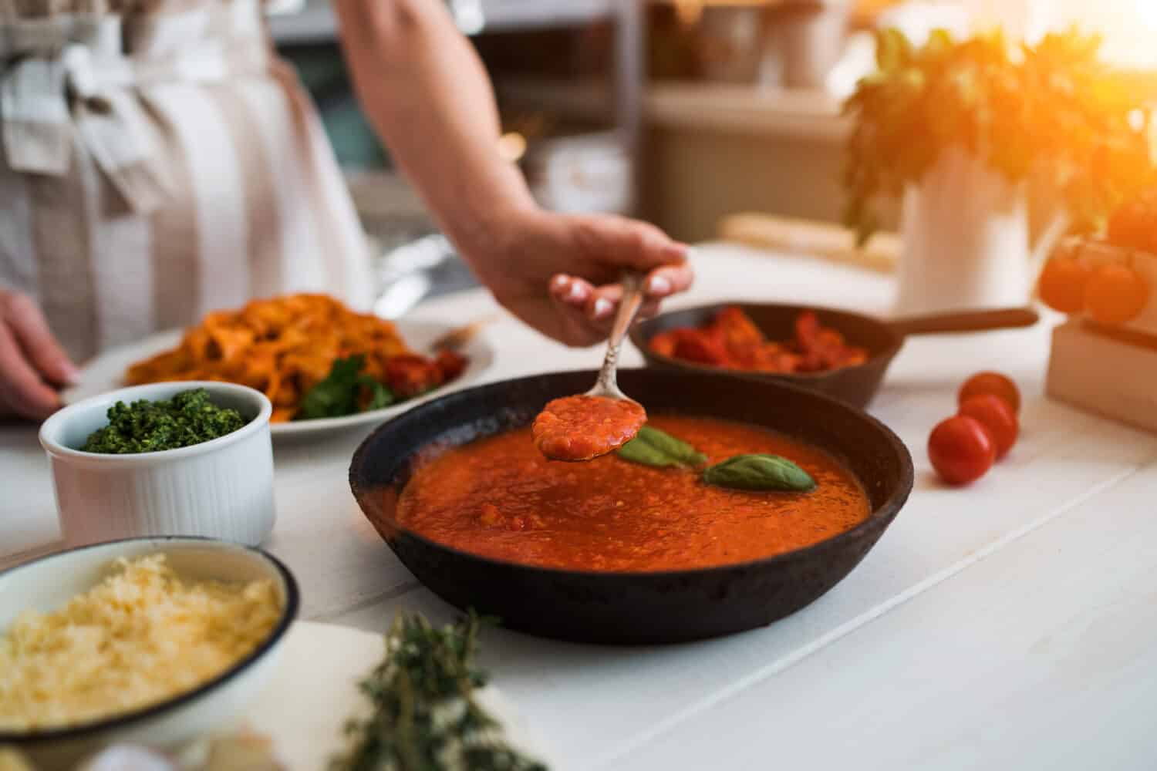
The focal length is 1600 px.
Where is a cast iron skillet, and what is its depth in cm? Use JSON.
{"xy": [632, 592], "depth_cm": 65.6}
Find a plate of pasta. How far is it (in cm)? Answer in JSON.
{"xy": [303, 361], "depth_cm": 92.2}
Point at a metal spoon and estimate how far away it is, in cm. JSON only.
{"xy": [598, 403], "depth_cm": 82.6}
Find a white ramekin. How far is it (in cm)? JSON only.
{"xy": [163, 476], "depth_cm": 72.7}
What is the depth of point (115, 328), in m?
1.170
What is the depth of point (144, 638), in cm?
63.2
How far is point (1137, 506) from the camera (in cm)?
81.4
